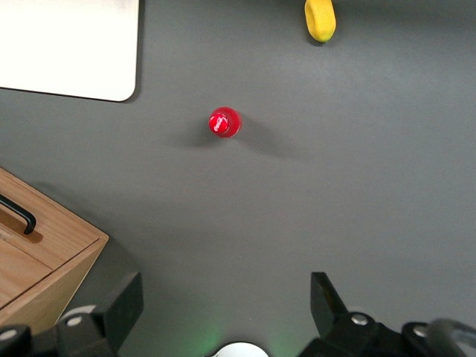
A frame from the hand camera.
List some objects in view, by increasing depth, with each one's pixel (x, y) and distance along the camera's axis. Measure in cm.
wooden drawer cabinet: [41, 270], 46.4 cm
white board: [85, 48], 55.9 cm

